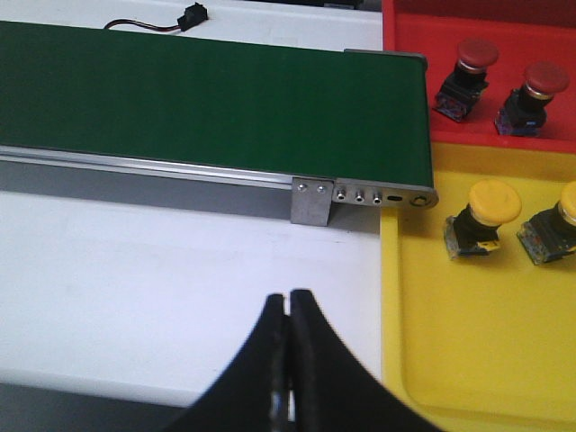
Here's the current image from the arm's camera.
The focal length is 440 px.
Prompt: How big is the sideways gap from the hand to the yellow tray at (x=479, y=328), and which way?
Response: 0.148 meters right, approximately.

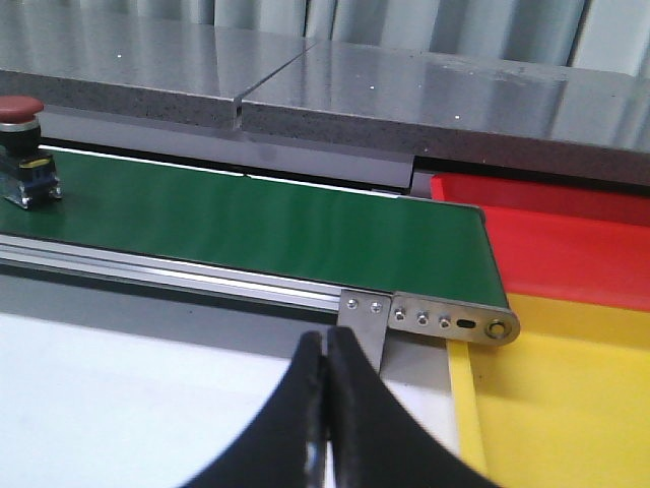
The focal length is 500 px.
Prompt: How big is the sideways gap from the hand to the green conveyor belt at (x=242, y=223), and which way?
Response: 0.066 meters left, approximately.

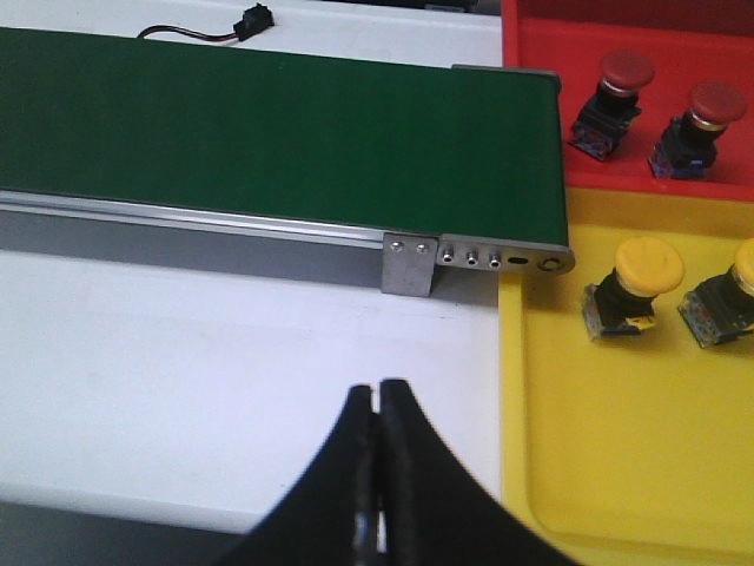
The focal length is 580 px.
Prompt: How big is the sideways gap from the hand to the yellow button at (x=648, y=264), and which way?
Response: 0.148 meters right, approximately.

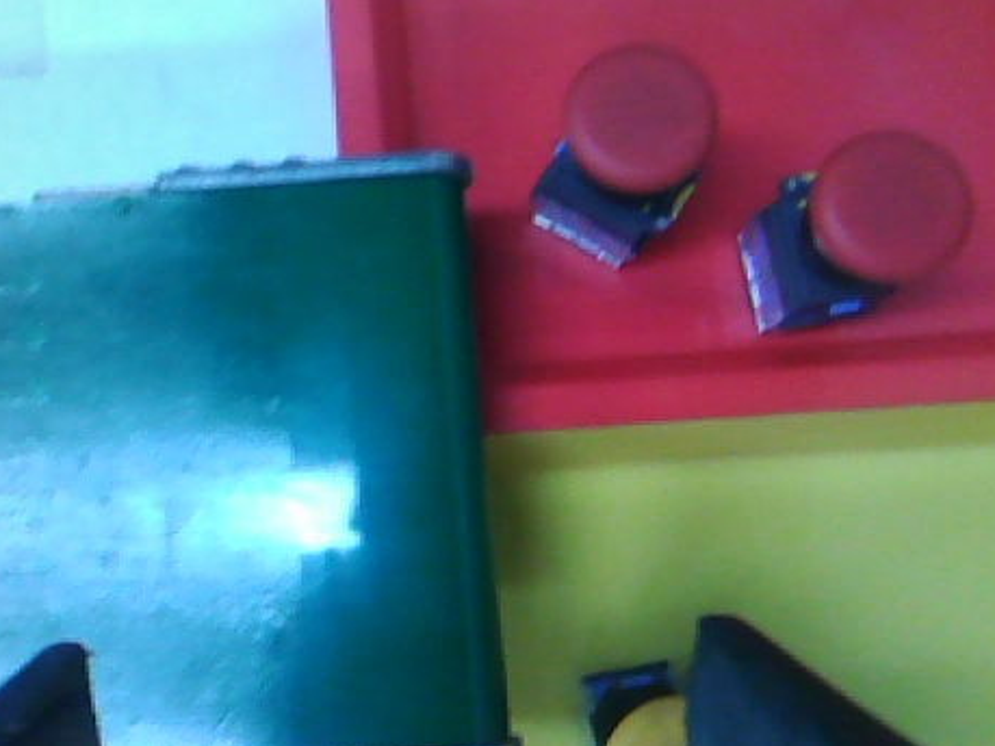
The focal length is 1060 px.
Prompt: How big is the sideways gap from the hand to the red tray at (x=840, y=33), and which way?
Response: 0.142 meters right, approximately.

